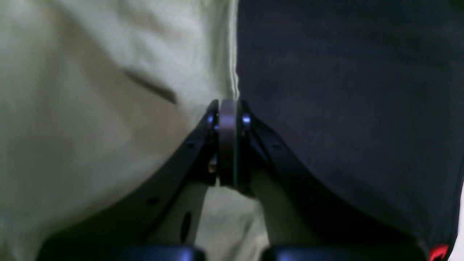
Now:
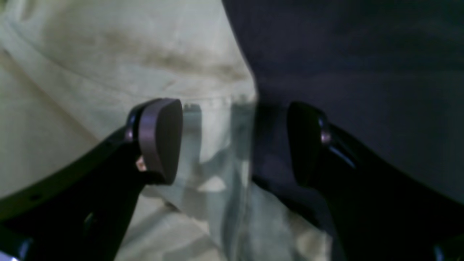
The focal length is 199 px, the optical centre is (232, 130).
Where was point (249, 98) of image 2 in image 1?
moved
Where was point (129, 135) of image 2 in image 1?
on the gripper
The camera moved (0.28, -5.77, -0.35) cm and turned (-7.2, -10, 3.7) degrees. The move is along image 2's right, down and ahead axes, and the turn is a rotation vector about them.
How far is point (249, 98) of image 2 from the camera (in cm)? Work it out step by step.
Match in image 1: it moved, so can't triangulate
Depth by eye ≈ 15.3 cm
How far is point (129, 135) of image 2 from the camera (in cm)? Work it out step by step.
Match in image 1: it moves with the camera, so can't triangulate
Depth by eye ≈ 7.4 cm
